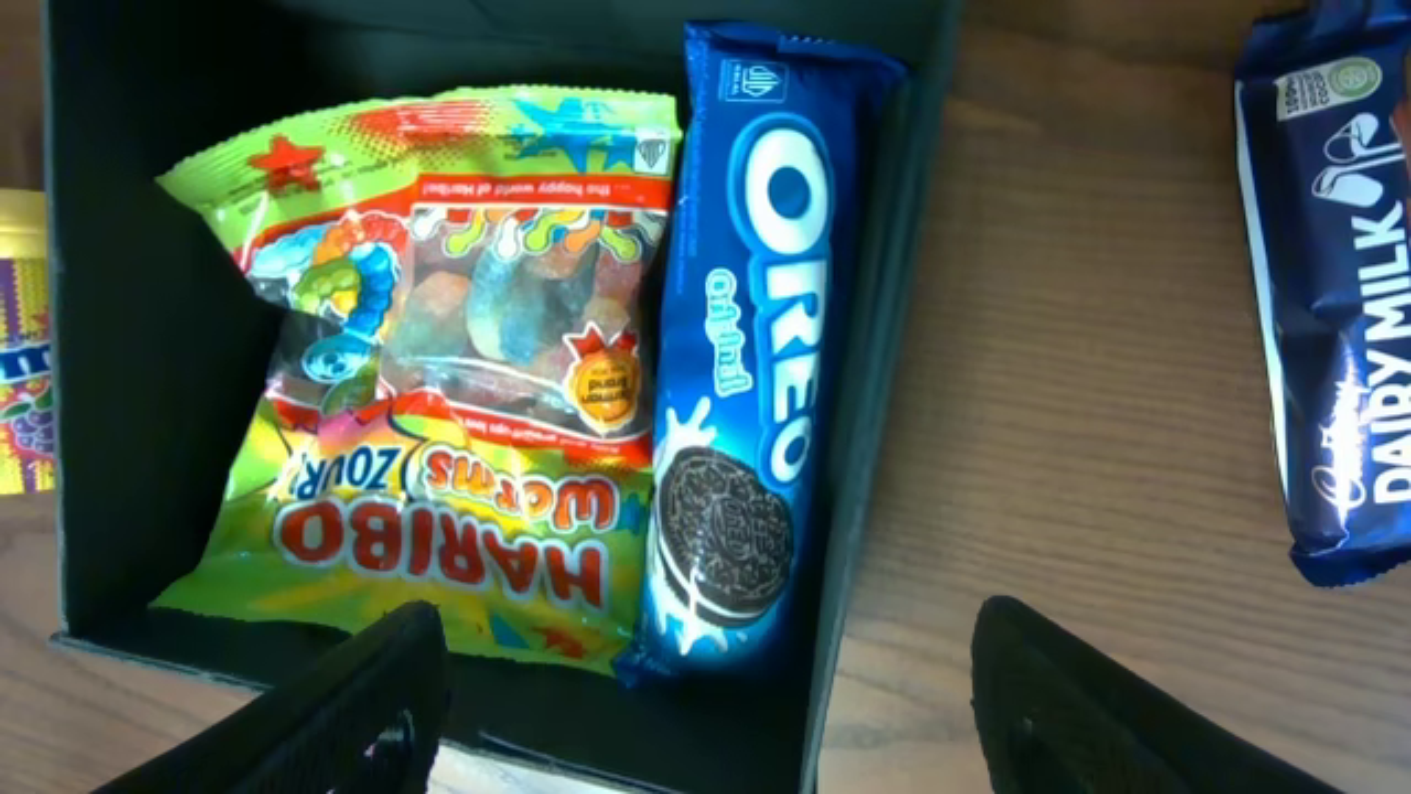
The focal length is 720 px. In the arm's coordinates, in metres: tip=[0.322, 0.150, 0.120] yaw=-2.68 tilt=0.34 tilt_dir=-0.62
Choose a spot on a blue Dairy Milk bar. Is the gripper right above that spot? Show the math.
Blue Dairy Milk bar: at (1334, 287)
Going straight down, the gripper lands at: (757, 487)
Gap right in the image ≈ 0.138 m
Gap up in the image ≈ 0.050 m
Image right, in the arm's axes = (cos(yaw), sin(yaw)) = (cos(-2.68), sin(-2.68)) = (-0.895, -0.445)
Image up, in the arm's axes = (-sin(yaw), cos(yaw)) = (0.445, -0.895)
Move = gap right × image right + gap up × image up = 0.138 × (-0.895, -0.445) + 0.050 × (0.445, -0.895) = (-0.101, -0.106) m
Goal = tip + move = (0.322, 0.150) + (-0.101, -0.106) = (0.221, 0.044) m
Distance to move = √((-0.101)² + (-0.106)²) = 0.146 m
Lined up (within 0.02 m)? 0.146 ≥ 0.02, so no
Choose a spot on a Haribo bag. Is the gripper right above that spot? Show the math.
Haribo bag: at (431, 376)
Going straight down, the gripper lands at: (757, 487)
Gap right in the image ≈ -0.098 m
Gap up in the image ≈ 0.024 m
Image right, in the arm's axes = (cos(yaw), sin(yaw)) = (cos(-2.68), sin(-2.68)) = (-0.895, -0.445)
Image up, in the arm's axes = (-sin(yaw), cos(yaw)) = (0.445, -0.895)
Move = gap right × image right + gap up × image up = -0.098 × (-0.895, -0.445) + 0.024 × (0.445, -0.895) = (0.098, 0.022) m
Goal = tip + move = (0.322, 0.150) + (0.098, 0.022) = (0.420, 0.172) m
Distance to move = √(0.098² + 0.022²) = 0.100 m
Lined up (within 0.02 m)? 0.100 ≥ 0.02, so no
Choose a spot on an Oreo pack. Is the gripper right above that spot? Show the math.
Oreo pack: at (744, 376)
Going straight down, the gripper lands at: (757, 487)
Gap right in the image ≈ -0.004 m
Gap up in the image ≈ 0.028 m
Image right, in the arm's axes = (cos(yaw), sin(yaw)) = (cos(-2.68), sin(-2.68)) = (-0.895, -0.445)
Image up, in the arm's axes = (-sin(yaw), cos(yaw)) = (0.445, -0.895)
Move = gap right × image right + gap up × image up = -0.004 × (-0.895, -0.445) + 0.028 × (0.445, -0.895) = (0.016, -0.023) m
Goal = tip + move = (0.322, 0.150) + (0.016, -0.023) = (0.338, 0.127) m
Distance to move = √(0.016² + (-0.023)²) = 0.028 m
Lined up (within 0.02 m)? 0.028 ≥ 0.02, so no
